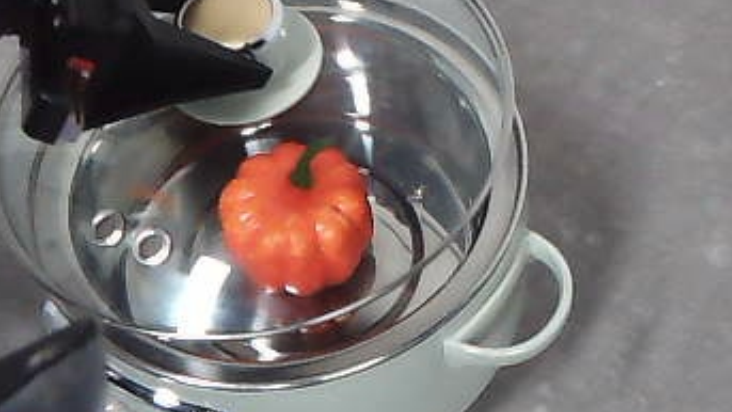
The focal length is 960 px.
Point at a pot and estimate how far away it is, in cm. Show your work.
Location: (240, 381)
Endpoints: (55, 315), (512, 92)
Apparent size = √((512 − 55)² + (315 − 92)²) = 509 px
Physical size ≈ 23.1 cm
Depth = focal length × physical size / apparent size = 960 × 23.1 / 509 = 43.6 cm
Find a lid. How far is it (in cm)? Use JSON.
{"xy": [406, 75], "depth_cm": 52.6}
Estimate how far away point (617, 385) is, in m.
0.533
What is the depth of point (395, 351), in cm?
40.2
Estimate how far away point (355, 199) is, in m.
0.496
